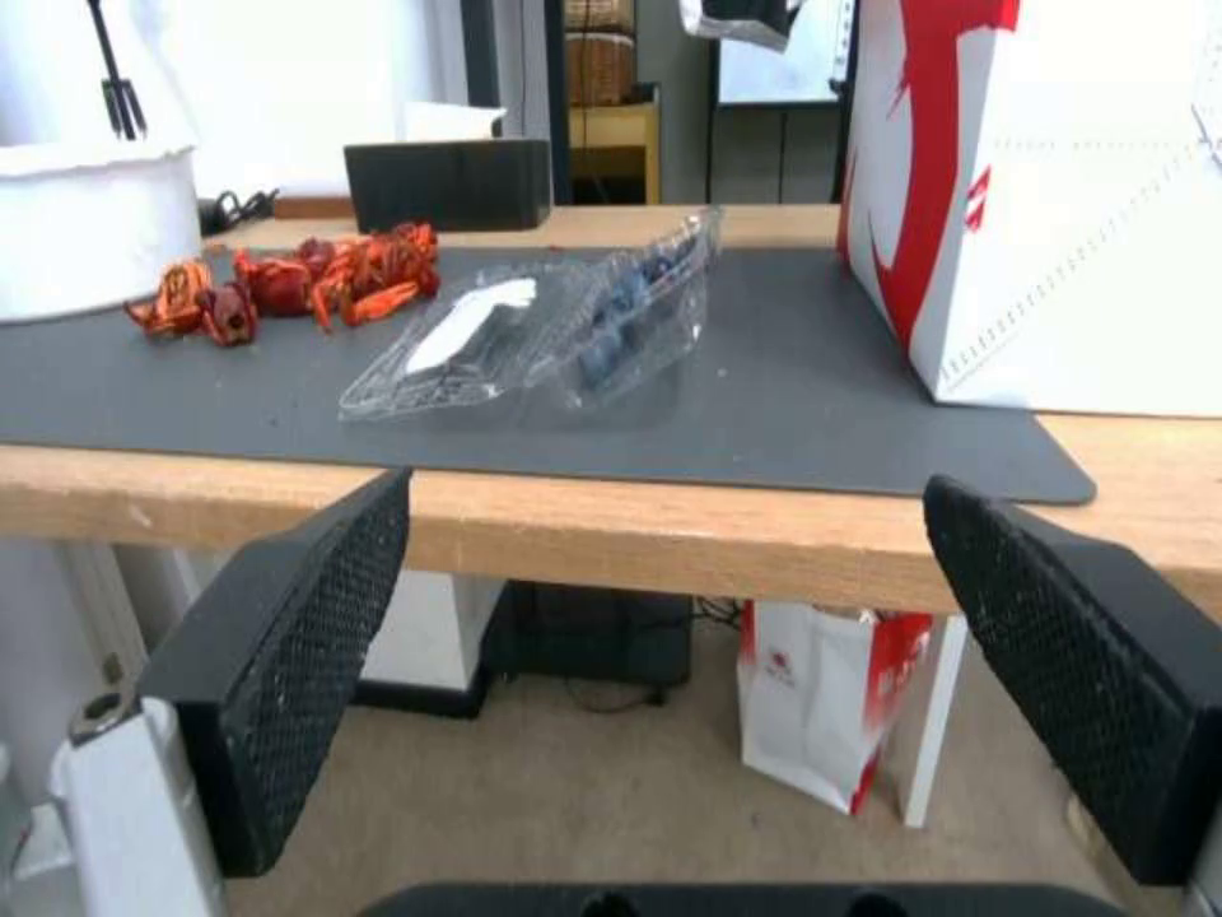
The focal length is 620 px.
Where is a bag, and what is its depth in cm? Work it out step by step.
Location: (825, 676)
Opposite edges: (740, 695), (895, 714)
Size in pixels = sqrt((895 - 740)^2 + (714 - 695)^2) = 156 px
Physical size: about 25.5 cm
Depth = focal length * physical size / size in pixels = 620 * 25.5 / 156 = 101.3 cm
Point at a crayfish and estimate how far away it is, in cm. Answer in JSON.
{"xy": [367, 278], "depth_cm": 51.2}
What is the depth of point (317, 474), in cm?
29.0
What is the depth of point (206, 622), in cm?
7.7
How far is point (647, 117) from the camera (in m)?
2.337
